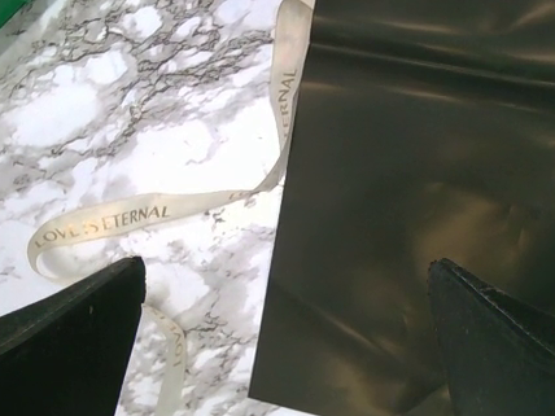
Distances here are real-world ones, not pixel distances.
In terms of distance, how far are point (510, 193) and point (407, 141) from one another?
0.250ft

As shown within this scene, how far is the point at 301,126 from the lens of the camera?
1.159 ft

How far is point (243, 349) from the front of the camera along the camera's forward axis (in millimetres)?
375

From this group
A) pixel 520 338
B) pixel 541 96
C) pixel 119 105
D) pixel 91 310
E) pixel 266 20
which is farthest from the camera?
pixel 119 105

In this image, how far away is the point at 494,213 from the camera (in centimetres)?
33.2

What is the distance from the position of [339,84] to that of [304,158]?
2.20 inches

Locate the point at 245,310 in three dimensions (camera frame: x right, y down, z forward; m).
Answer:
(-0.023, 0.075, 0.372)

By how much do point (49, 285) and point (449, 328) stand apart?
351 mm

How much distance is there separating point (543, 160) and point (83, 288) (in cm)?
30.5

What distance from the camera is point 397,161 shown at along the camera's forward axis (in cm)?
34.2

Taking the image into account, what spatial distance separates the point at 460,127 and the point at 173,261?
0.739 feet

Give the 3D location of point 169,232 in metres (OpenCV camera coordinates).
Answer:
(-0.079, 0.018, 0.379)

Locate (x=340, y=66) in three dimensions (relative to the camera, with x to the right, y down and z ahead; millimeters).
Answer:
(43, -96, 344)

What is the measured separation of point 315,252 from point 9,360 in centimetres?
28.1

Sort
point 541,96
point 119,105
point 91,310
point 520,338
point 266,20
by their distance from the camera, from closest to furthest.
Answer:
point 520,338 → point 91,310 → point 541,96 → point 266,20 → point 119,105

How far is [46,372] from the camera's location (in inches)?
3.84

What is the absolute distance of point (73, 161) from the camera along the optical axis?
0.39m

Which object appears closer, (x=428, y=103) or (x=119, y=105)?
(x=428, y=103)

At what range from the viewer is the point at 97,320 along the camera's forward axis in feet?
0.40

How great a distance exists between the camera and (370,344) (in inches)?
13.97

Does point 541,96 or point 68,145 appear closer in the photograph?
point 541,96

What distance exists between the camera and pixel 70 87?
0.39m
